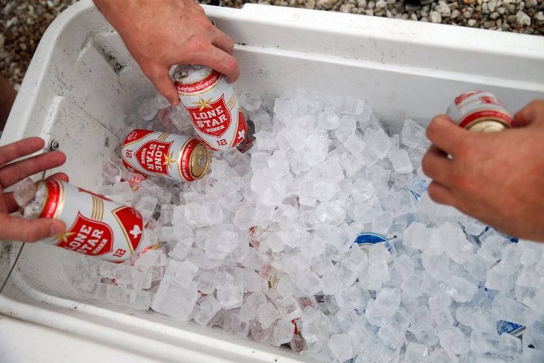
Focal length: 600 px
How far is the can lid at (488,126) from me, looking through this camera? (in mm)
about 656 mm
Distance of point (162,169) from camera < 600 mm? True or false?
false
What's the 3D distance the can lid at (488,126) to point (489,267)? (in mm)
about 285 mm
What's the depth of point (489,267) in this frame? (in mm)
about 861 mm
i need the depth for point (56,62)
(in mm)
about 879 mm
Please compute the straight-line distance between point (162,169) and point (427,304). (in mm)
about 441 mm
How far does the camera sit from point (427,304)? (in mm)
about 873 mm
